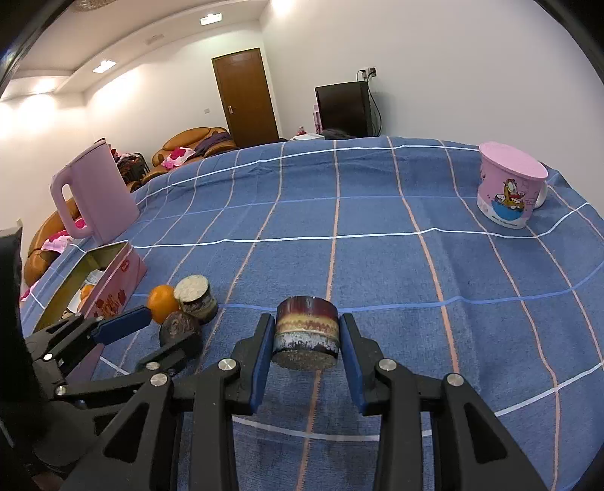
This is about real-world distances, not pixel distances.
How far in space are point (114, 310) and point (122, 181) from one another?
36.8cm

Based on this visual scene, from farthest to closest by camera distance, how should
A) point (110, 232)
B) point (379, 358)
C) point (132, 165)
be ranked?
point (132, 165) → point (110, 232) → point (379, 358)

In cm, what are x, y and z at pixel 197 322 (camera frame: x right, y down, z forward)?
(-8.5, 5.0, 16.7)

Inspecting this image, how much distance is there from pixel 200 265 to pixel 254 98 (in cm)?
439.1

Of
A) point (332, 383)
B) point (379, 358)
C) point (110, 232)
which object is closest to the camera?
point (379, 358)

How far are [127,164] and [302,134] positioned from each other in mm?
2950

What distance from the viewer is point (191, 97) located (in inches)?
116.28

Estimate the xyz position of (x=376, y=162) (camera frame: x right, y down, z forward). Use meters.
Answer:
(0.106, -0.143, 0.309)

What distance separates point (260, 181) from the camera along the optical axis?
355mm

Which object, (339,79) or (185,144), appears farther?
(185,144)

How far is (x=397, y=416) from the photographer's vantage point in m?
0.05

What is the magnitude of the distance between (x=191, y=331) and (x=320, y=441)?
107mm

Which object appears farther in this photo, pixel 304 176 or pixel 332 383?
pixel 304 176

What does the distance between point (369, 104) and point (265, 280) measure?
59.01 inches

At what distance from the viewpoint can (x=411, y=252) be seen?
0.653 feet

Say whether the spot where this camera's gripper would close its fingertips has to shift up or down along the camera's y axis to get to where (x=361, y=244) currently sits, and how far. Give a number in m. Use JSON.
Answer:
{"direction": "up", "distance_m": 0.051}

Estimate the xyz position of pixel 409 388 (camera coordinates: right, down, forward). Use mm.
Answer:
(34, 41, 61)

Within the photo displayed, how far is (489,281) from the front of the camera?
0.16m

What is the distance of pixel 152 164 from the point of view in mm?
3255

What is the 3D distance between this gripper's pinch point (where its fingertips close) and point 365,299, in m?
0.06

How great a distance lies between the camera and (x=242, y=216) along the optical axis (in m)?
0.31

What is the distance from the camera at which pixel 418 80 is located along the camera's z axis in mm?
860

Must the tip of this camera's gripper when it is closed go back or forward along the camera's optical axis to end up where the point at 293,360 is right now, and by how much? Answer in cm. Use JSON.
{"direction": "back", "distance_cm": 2.3}

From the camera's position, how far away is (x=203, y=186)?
38.9cm

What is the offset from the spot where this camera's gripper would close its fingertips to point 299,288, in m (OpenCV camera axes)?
(-0.005, -0.012, 0.064)

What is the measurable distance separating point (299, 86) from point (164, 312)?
3146mm
